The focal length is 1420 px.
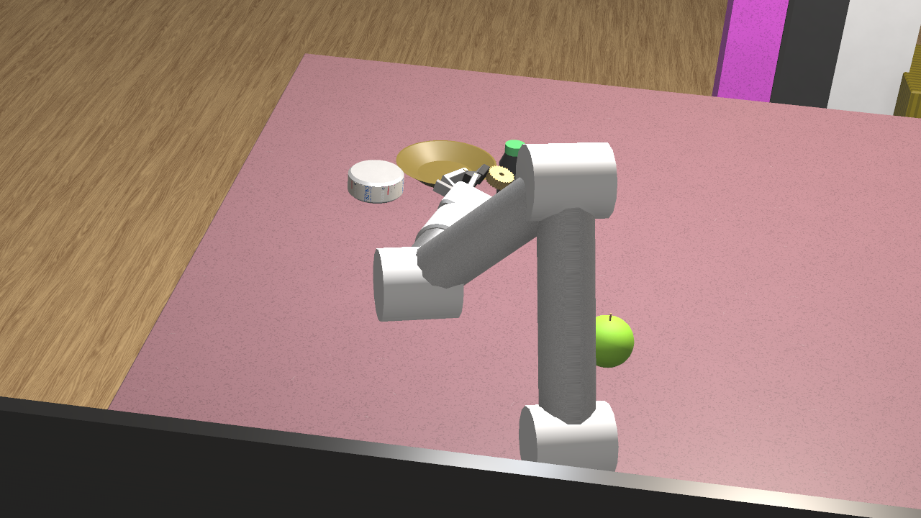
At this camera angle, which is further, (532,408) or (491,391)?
(491,391)

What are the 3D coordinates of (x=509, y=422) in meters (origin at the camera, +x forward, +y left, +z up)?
(1.686, -0.058, -0.194)

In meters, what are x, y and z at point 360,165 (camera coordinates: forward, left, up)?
(2.164, 0.152, 0.142)

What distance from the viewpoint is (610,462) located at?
147.0cm

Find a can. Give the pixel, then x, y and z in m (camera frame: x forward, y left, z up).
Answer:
[375,181], at (2.122, 0.126, 0.116)

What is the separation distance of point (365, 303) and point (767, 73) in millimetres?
1688

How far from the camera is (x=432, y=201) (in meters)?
2.15

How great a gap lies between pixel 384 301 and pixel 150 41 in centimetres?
345.4

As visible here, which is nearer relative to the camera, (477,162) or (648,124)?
(477,162)

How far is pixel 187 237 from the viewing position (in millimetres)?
3630

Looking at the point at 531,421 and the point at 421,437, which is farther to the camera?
the point at 421,437

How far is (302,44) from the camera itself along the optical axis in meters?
4.80

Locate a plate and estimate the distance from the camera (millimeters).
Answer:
(440, 160), 2268 millimeters

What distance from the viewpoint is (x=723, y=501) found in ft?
4.07

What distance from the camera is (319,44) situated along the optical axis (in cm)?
480.5

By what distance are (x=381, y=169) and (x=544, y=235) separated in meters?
0.74

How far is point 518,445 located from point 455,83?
1.05 meters

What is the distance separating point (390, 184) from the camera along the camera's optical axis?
2.12 metres

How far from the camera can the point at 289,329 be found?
71.89 inches
